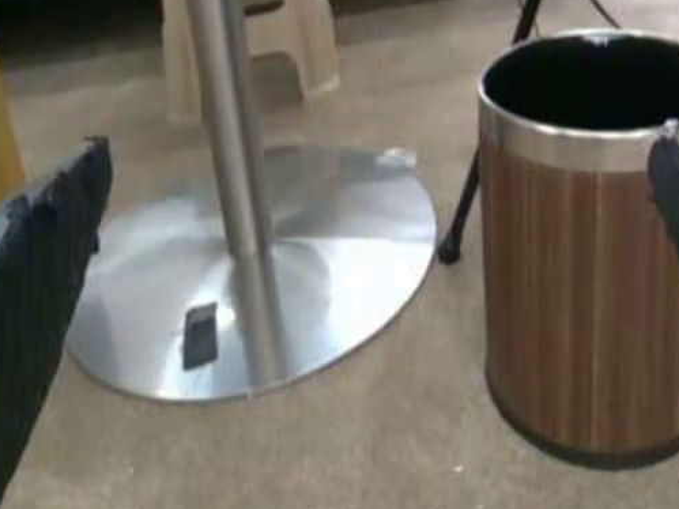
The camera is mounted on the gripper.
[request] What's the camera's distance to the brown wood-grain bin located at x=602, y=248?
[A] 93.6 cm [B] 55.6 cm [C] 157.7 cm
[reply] [B]
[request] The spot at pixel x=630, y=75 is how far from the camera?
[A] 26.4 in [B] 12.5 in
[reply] [A]
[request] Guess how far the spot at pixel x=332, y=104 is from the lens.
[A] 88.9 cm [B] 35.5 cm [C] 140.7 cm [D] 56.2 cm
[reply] [C]
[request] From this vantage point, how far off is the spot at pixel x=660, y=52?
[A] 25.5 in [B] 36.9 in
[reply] [A]
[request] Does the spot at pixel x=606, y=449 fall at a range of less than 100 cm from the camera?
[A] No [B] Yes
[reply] [B]
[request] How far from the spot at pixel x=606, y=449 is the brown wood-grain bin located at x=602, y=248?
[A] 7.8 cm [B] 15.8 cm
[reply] [B]
